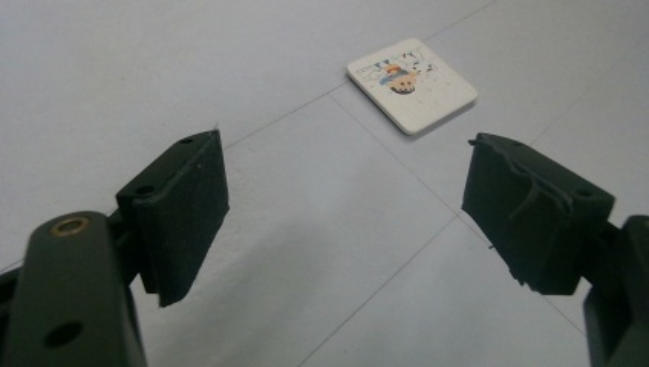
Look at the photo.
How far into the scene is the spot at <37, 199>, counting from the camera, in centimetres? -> approximately 13.5 centimetres
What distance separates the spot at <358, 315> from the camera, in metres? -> approximately 0.126 metres
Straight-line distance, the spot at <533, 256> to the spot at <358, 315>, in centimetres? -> approximately 6.8 centimetres
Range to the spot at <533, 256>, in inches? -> approximately 3.1 inches
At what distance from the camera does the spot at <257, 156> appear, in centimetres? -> approximately 15.7 centimetres
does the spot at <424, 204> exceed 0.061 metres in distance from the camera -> yes
